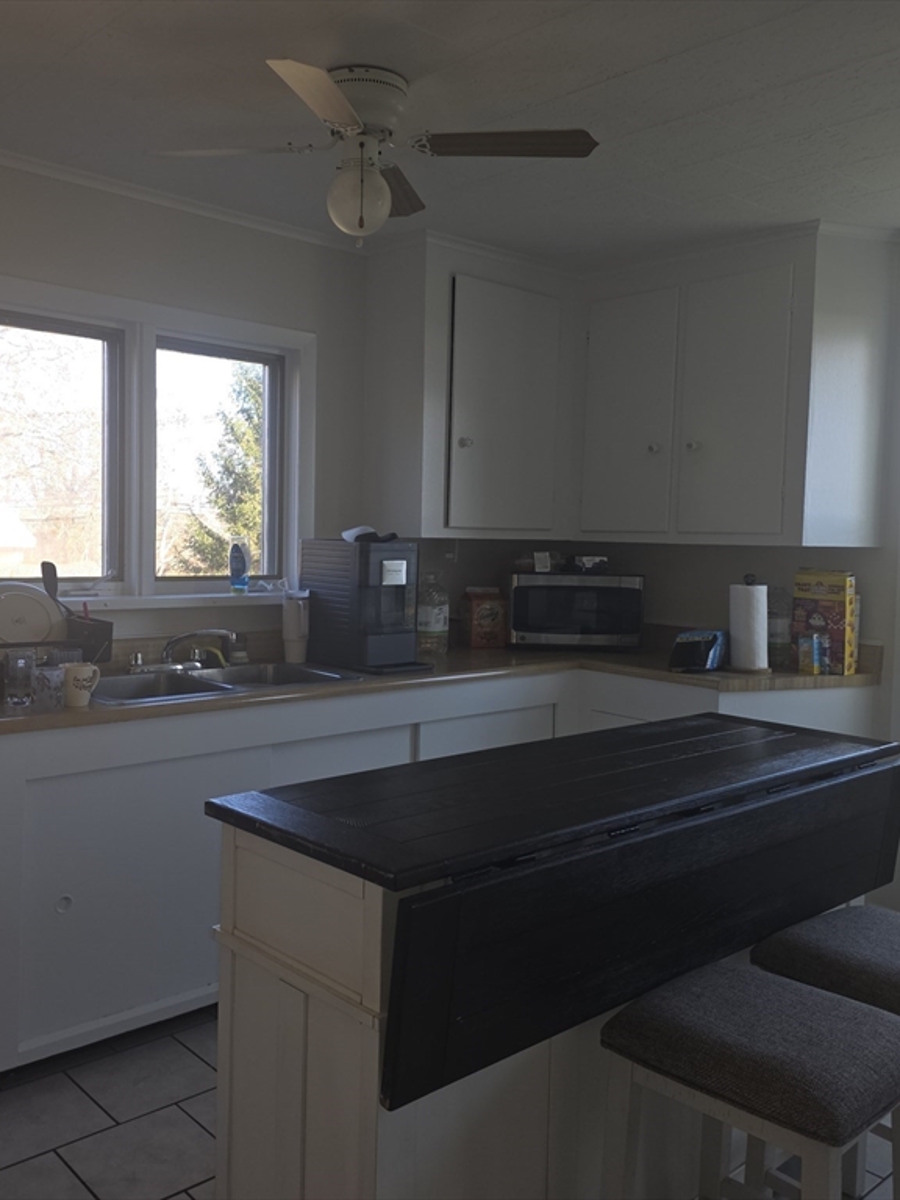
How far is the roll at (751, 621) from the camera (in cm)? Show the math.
Edge pixels: (749, 582), (750, 672)
Actual size ≈ 30.6 cm
Size in pixels = √((750 − 749)² + (672 − 582)²) = 90 px
Focal length ≈ 1060 px
Depth = focal length × actual size / size in pixels = 1060 × 30.6 / 90 = 360.4 cm
